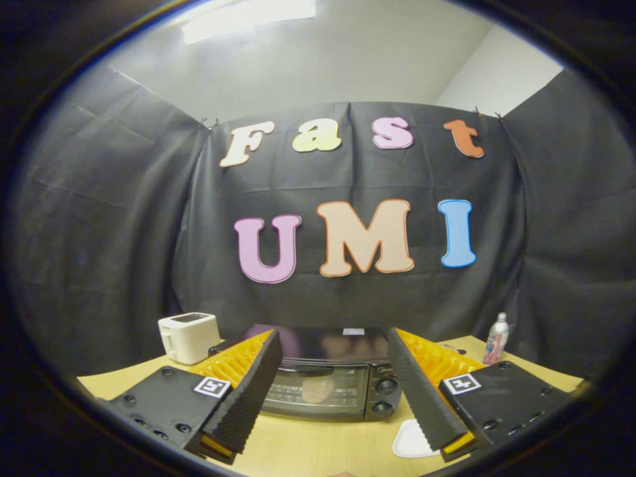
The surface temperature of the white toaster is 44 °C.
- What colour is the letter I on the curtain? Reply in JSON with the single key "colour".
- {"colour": "blue"}
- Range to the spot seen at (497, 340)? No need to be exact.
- around 39 centimeters
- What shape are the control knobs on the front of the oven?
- Round
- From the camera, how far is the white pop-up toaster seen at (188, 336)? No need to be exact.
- around 50 centimeters
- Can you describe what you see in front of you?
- Between two black and yellow gripper fingers there is a dark toaster oven on a light wooden table, with a white toaster to the left, a bottle to the right, and colourful letters on a black curtain behind.
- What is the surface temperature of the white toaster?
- 44 °C
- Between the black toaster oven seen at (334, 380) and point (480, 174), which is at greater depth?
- point (480, 174)
